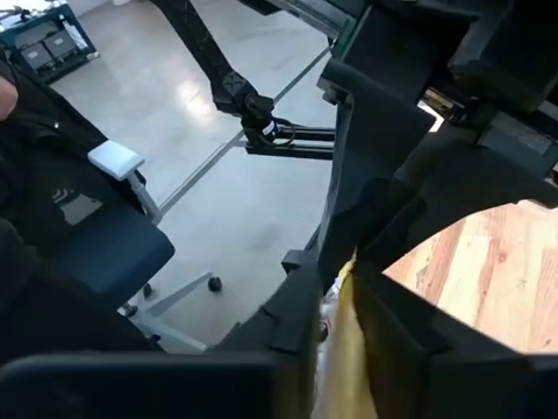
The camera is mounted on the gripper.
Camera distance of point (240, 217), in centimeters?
207.3 centimeters
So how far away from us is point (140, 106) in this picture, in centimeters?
385.2 centimeters
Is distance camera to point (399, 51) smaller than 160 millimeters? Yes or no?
yes
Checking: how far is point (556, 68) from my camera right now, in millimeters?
85 millimeters
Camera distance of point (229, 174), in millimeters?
2431 millimeters
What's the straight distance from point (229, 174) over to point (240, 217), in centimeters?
45.9 centimeters
